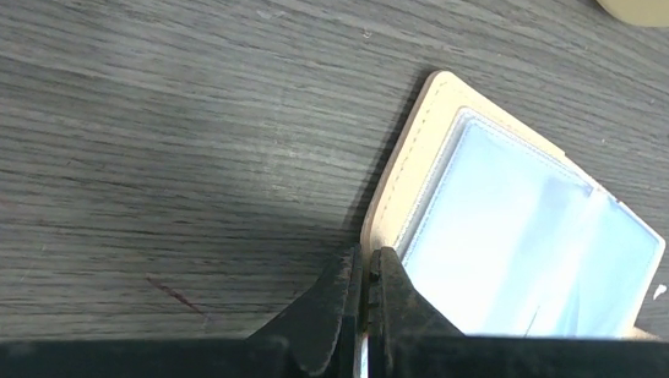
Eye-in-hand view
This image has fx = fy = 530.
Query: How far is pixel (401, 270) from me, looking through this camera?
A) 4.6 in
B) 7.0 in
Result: A
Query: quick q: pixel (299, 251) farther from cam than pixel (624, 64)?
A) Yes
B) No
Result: B
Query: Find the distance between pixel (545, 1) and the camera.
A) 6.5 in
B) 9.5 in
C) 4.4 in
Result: A
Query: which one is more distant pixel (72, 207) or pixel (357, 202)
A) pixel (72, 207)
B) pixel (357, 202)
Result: B
